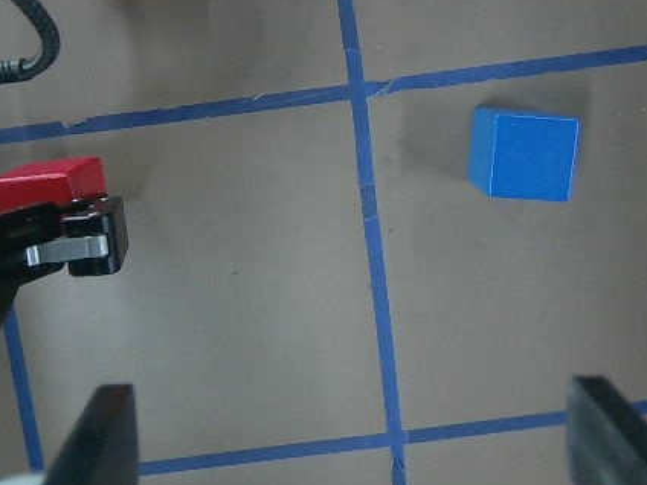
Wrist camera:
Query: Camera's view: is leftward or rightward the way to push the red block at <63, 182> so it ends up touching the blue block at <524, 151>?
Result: Rightward
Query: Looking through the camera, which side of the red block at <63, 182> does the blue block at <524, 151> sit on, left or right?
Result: Right
